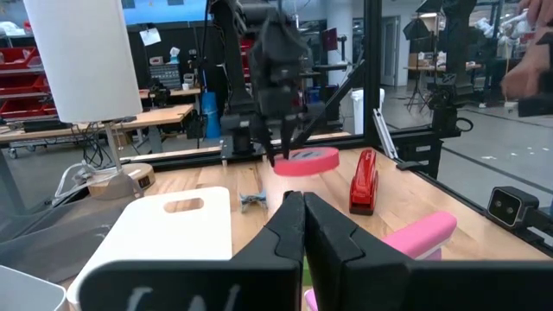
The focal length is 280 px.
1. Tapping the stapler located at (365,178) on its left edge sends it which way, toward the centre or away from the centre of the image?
Away from the centre.
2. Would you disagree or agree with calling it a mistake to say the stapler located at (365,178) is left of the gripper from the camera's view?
Agree.
